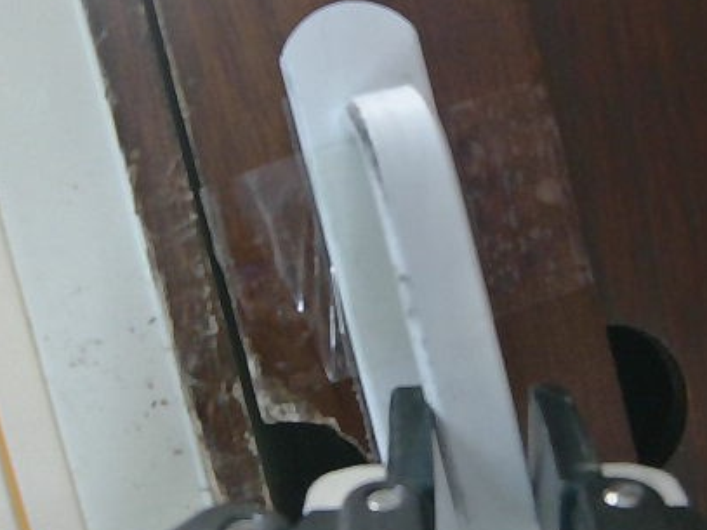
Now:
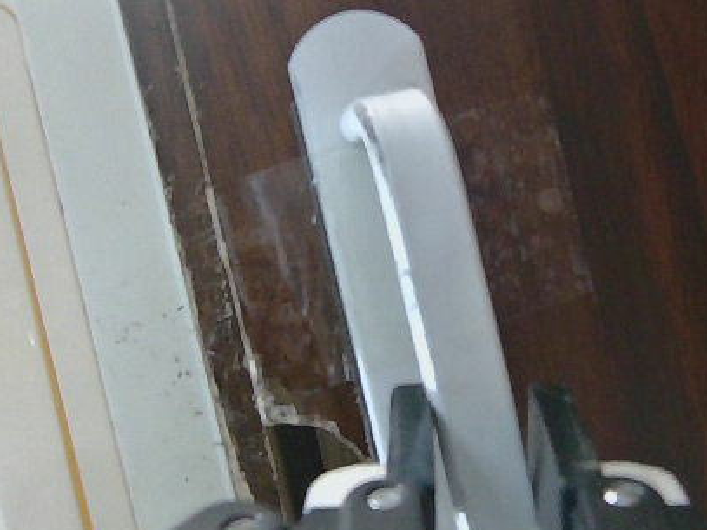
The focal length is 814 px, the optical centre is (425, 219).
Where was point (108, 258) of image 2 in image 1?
[58, 258]
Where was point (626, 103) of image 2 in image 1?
out of view
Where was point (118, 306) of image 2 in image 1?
[73, 320]
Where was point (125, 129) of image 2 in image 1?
[75, 90]
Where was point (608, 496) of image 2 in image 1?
on the gripper
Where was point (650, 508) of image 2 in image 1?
on the gripper
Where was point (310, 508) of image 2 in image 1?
on the gripper
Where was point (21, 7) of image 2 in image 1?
out of view
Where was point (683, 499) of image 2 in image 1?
on the gripper
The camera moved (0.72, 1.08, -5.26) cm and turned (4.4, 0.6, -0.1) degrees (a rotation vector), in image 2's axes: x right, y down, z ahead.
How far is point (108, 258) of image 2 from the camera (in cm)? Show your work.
In image 1: (58, 258)
Lens distortion: small
Without the rotation = (58, 258) rotated by (-4.4, -0.6, 0.1) degrees = (45, 321)
Shift in x = 45 - 108 = -63 px
Pixels from centre = 45 - 425 = -380 px
Depth = (focal length * move right - pixels from centre * move ahead) / shift = (814 * 0.72 - (-380) * (-5.26)) / (-63) = (586.08 - 1998.8) / (-63) = -1412.72 / (-63) = 22.4 cm
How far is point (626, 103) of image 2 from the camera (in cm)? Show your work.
In image 1: out of view, so can't triangulate
Estimated depth ≈ 25.1 cm
